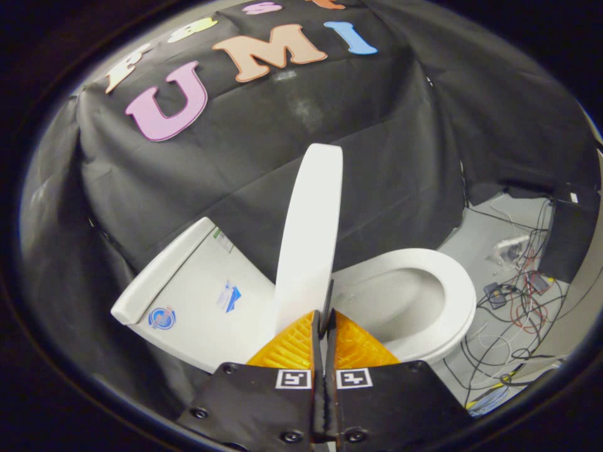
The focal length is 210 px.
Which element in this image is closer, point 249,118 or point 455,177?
point 249,118

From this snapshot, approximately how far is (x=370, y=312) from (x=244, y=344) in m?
0.310

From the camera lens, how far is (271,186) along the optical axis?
0.664 meters

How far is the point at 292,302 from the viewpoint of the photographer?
5.03 inches

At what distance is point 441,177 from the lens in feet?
2.548

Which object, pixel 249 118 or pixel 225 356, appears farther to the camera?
pixel 249 118

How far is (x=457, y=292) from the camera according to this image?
276 millimetres

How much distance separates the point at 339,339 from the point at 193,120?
0.740 metres

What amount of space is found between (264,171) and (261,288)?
414mm

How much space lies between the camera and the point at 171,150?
1.784ft

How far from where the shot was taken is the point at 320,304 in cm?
12.5

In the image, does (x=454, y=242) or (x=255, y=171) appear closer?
(x=255, y=171)

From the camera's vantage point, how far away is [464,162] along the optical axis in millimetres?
826

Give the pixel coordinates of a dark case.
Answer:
(572, 238)

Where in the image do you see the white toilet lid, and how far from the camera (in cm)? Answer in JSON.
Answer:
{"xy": [309, 238], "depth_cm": 12.9}

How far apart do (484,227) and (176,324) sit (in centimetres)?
125.2

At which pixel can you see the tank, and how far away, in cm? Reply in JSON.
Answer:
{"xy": [195, 294], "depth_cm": 32.9}

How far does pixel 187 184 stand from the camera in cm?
59.6

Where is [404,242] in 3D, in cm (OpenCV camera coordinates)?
(44.8, 7.8, 81.9)

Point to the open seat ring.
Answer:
(454,294)

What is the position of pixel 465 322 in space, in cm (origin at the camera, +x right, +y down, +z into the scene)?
(26.5, 18.3, 22.2)

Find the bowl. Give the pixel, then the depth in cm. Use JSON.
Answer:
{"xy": [403, 308], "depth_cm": 40.3}
